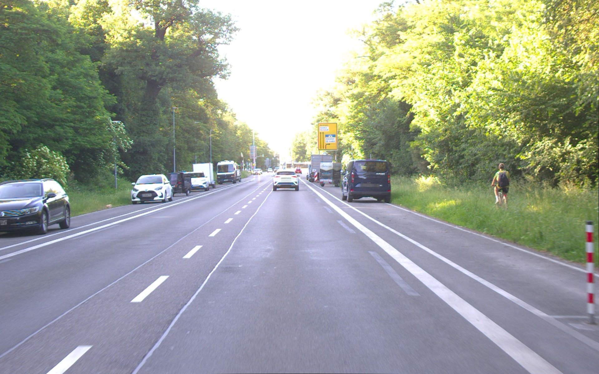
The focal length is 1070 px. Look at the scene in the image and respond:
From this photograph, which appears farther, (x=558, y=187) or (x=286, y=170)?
(x=286, y=170)

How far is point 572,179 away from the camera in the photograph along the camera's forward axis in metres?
40.0

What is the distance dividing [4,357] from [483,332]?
433cm

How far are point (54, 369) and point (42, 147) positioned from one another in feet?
174

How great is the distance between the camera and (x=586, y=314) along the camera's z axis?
11.4 meters

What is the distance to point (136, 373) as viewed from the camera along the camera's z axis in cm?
790

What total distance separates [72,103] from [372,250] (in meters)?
46.9

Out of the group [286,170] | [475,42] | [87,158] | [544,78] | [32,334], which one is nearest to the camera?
[32,334]

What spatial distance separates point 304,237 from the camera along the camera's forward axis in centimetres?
2316

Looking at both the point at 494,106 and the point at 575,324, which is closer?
the point at 575,324

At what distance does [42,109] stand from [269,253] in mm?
41645

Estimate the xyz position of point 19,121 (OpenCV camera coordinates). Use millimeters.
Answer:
(-13106, -2879, 50307)

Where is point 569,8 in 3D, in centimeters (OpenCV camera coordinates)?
(822, -527, 3235)

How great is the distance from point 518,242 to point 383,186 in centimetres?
2598

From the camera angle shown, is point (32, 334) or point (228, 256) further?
point (228, 256)

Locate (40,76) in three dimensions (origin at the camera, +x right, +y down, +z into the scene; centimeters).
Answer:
(-1227, -506, 5105)

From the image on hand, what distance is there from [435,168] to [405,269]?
6405 cm

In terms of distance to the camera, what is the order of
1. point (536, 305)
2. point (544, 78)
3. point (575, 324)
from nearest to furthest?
point (575, 324), point (536, 305), point (544, 78)

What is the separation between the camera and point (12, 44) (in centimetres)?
5182

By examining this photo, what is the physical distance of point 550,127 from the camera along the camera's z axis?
39.9 metres

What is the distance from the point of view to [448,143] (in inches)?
2480

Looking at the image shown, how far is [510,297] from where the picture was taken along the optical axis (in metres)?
12.8

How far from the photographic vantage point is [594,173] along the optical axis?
3959 cm
